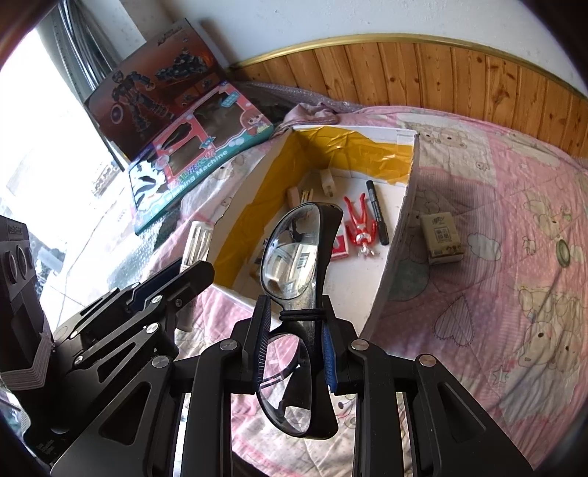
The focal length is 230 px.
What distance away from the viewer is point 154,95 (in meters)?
0.528

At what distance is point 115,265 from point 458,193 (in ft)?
2.820

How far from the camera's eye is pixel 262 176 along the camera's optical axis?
1.171 ft

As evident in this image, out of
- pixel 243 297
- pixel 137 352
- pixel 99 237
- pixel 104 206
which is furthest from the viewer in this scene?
pixel 104 206

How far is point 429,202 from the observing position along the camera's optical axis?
334 mm

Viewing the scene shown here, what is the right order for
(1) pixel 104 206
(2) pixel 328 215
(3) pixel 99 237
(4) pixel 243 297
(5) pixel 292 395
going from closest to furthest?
(5) pixel 292 395, (2) pixel 328 215, (4) pixel 243 297, (3) pixel 99 237, (1) pixel 104 206

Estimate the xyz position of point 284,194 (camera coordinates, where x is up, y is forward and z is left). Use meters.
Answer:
(0.090, 0.412, 0.011)

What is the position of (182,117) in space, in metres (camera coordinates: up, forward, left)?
(0.410, 0.595, 0.352)

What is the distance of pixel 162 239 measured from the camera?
1.675ft

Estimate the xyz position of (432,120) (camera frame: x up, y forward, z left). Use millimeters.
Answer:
(313, 429, -360)

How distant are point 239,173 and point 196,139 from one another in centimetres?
21.1

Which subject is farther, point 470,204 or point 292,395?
point 470,204

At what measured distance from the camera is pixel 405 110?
471 mm

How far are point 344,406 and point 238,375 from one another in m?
0.228

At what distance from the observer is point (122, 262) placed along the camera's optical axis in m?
0.523

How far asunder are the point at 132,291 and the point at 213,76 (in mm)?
749

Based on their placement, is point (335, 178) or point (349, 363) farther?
point (335, 178)

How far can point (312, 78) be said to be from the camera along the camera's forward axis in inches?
21.32

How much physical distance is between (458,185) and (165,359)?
466 millimetres

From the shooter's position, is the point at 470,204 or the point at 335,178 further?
the point at 335,178

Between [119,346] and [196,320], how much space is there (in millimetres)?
317

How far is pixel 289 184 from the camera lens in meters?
0.416

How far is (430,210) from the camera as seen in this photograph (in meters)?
0.325
